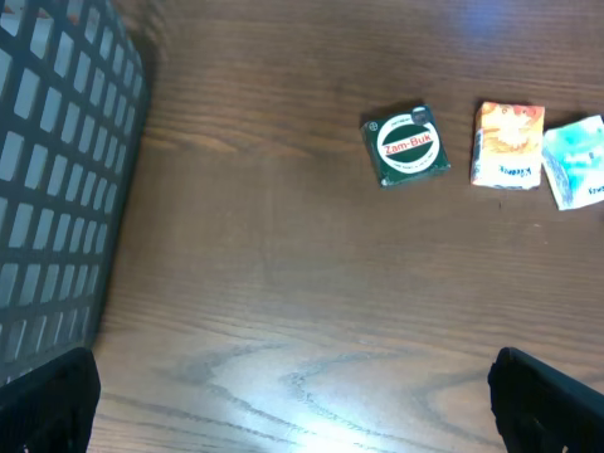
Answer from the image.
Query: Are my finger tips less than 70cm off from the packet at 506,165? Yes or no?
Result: yes
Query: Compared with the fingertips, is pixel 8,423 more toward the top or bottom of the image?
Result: bottom
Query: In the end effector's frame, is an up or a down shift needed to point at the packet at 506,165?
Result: down
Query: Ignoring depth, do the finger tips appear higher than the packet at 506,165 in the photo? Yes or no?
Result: no
